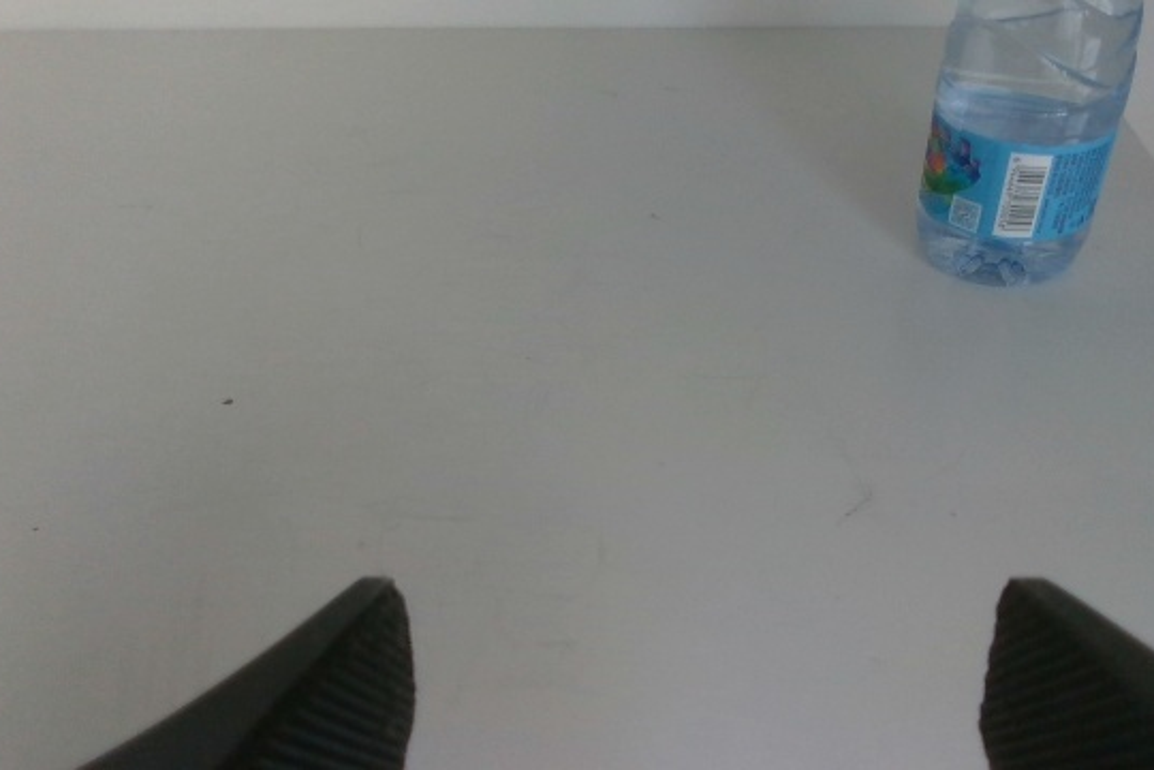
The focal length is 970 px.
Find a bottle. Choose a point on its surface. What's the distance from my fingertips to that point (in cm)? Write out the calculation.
Where the fingertips would meet: pixel (706, 640), depth ~ 11.9 cm
Bottle: pixel (1033, 84), depth ~ 32.4 cm
Ahead = object depth - fingertip depth = 32.4 - 11.9 = 20.5 cm
Right of the fingertips ~ 12.0 cm
Down from the fingertips ~ -13.1 cm
Total distance = sqrt(ahead**2 + right**2 + down**2) = sqrt(20.5**2 + 12.0**2 + (-13.1)**2) = 27.1 cm
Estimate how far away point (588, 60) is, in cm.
55.1
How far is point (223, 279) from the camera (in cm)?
39.0
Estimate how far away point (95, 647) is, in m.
0.261
